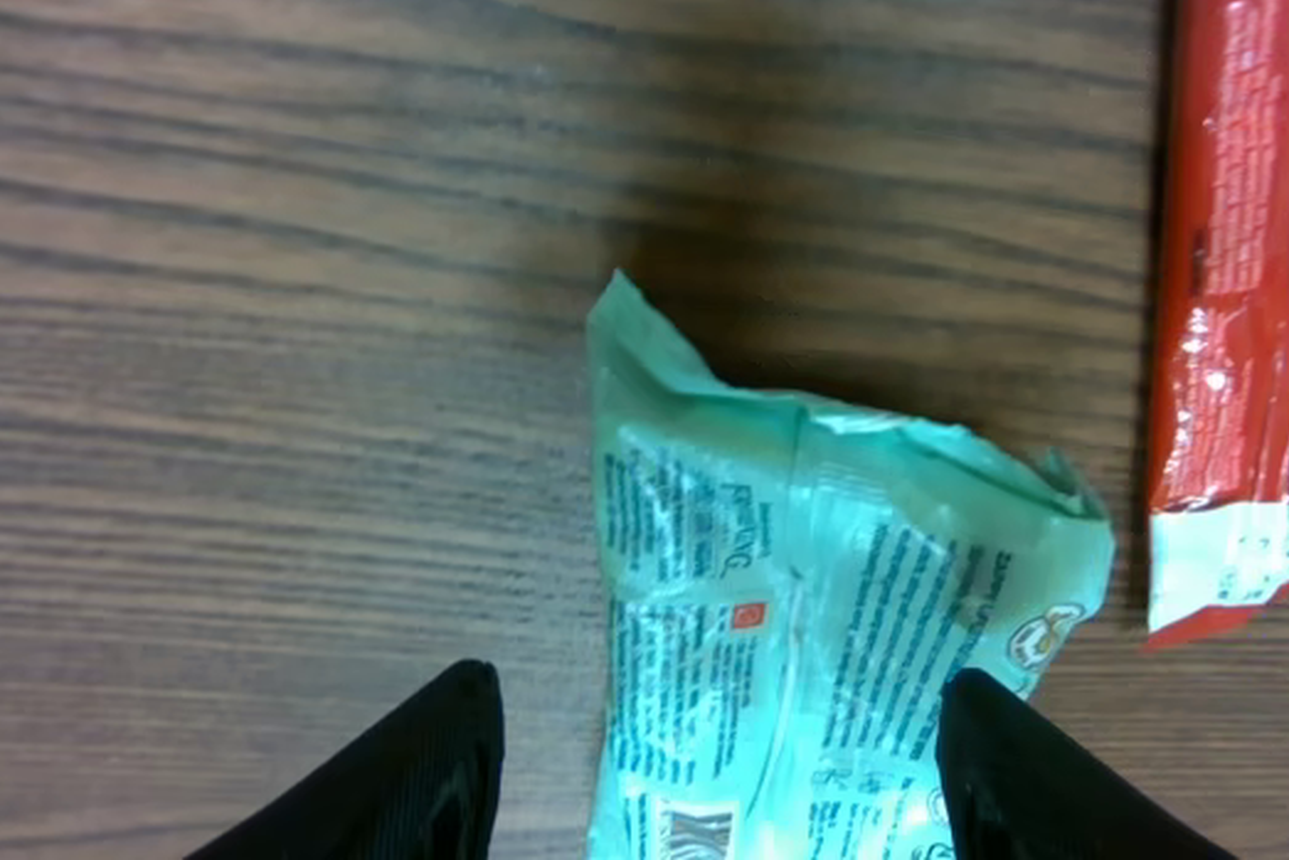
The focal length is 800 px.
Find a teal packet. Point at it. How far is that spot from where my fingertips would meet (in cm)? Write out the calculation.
Where the fingertips would meet: at (725, 706), depth ≈ 9.5 cm
Teal packet: at (846, 555), depth ≈ 10.7 cm
Forward = object depth − fingertip depth = 10.7 − 9.5 = 1.2 cm
Right of the fingertips ≈ 1.6 cm
Down from the fingertips ≈ -1.6 cm
Total distance = √(forward² + right² + down²) = √(1.2² + 1.6² + (-1.6)²) = 2.6 cm
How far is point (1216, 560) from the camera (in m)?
0.138
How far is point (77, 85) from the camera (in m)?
0.107
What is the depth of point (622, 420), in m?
0.104
